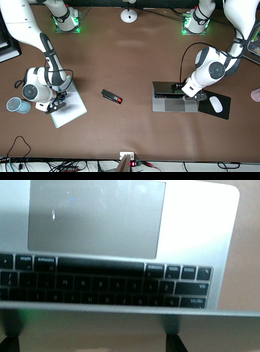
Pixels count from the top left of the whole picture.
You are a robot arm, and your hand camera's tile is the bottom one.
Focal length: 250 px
### What is the up/down distance the TCP must travel in the tool frame to align with the trackpad at x=95, y=216 in mm?
Around 86 mm up, I think.

### Along the tool's pointing axis, how far past the tip is the trackpad at x=95, y=216 in mm?
I'd say 98 mm.

